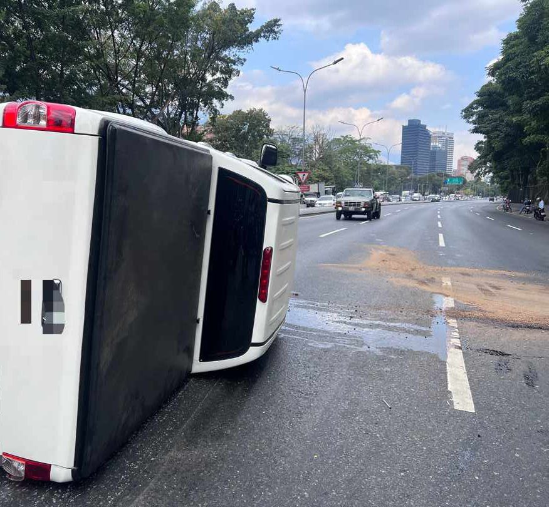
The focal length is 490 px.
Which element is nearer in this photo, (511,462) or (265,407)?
(511,462)

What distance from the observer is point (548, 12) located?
27859 mm

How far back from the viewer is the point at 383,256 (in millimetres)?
11289

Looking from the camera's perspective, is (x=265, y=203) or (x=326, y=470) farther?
(x=265, y=203)

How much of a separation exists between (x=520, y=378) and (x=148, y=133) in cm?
349

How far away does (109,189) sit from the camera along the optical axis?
7.10 ft

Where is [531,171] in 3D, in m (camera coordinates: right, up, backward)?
(26.91, 8.57, -51.41)

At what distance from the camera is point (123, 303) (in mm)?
2396

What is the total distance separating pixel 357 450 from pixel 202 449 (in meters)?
0.90

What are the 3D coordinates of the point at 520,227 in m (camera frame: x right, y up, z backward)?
(11.74, 1.24, -23.41)

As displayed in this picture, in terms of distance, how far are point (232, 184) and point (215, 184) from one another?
118mm

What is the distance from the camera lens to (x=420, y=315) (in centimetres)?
605

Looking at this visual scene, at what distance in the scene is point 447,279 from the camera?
8.63 m

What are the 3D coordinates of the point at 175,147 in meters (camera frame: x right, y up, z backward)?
(-0.55, 0.58, -2.70)

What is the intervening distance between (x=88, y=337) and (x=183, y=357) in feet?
3.93

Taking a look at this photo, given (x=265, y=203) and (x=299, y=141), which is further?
(x=299, y=141)

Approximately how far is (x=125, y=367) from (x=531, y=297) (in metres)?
6.54

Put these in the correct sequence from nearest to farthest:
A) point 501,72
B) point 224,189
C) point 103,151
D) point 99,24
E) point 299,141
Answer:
point 103,151, point 224,189, point 99,24, point 501,72, point 299,141

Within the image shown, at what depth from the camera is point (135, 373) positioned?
8.67 feet

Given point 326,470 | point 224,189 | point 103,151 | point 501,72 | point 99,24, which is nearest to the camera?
point 103,151

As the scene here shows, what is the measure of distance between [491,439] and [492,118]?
42.5 m

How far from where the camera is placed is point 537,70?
80.7ft

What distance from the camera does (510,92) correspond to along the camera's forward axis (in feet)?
120
